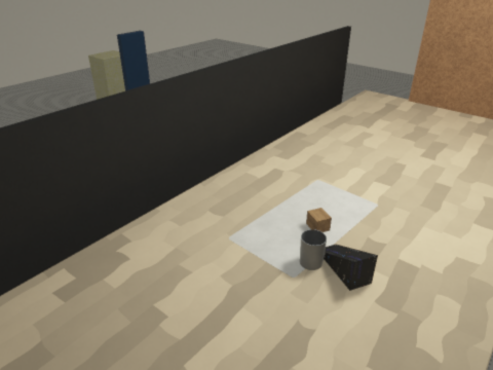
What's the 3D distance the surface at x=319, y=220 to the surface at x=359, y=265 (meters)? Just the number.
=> 0.197
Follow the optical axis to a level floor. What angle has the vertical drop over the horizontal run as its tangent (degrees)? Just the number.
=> 31
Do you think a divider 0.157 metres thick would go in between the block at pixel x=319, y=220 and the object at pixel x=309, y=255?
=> no
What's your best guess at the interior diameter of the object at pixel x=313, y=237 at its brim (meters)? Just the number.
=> 0.054
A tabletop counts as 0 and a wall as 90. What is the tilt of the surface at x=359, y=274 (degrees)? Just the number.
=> 90
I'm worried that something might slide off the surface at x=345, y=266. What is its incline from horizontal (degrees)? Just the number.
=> 90
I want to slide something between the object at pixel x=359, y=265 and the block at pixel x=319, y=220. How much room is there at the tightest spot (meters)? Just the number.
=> 0.050
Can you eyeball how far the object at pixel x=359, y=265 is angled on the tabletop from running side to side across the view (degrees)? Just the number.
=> 69
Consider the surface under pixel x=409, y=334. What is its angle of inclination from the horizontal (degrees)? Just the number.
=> 0
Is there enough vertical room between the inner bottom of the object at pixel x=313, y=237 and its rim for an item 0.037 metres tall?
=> yes
